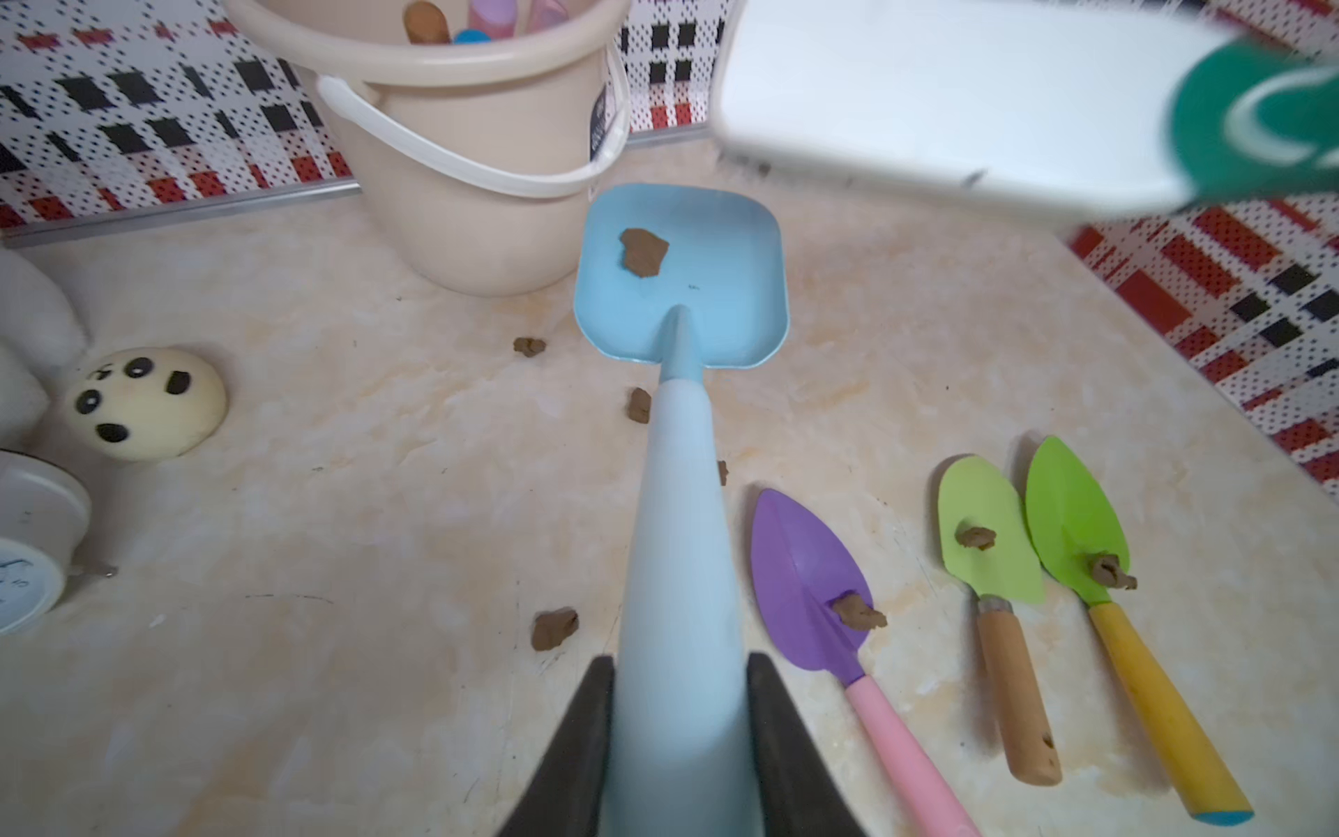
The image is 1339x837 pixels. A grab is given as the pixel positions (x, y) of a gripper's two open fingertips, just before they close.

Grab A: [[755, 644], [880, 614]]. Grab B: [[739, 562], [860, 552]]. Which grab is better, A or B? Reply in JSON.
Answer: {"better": "B", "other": "slips"}

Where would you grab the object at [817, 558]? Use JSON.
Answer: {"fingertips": [[734, 575], [861, 547]]}

